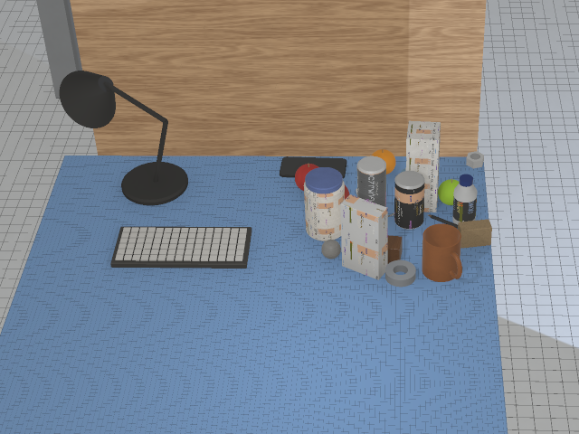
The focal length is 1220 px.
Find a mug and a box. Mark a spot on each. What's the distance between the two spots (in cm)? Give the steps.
Mug: pixel (441, 253), depth ≈ 256.1 cm
Box: pixel (365, 236), depth ≈ 257.1 cm
Offset in the image plane ≈ 16.4 cm
Depth offset = 257.1 - 256.1 = 1.0 cm
Total distance = √(offset in the image plane² + depth offset²) = √(16.4² + 1.0²) = 16.4 cm
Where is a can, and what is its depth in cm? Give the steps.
Pixel: (372, 180)
Opposite edges: (357, 181), (385, 181)
Span in pixels = 385 - 357 = 28 px
True span ≈ 6.3 cm
Distance from the camera = focal length × true span / span in pixels = 1220 × 6.3 / 28 = 274.5 cm
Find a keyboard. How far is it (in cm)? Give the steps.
Pixel: (182, 247)
Opposite edges: (115, 246), (249, 248)
Span in pixels = √((249 - 115)² + (248 - 246)²) = 134 px
True span ≈ 30.0 cm
Distance from the camera = focal length × true span / span in pixels = 1220 × 30.0 / 134 = 273.1 cm
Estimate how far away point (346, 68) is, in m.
3.189
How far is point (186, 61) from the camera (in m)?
3.210
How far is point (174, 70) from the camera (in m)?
3.232
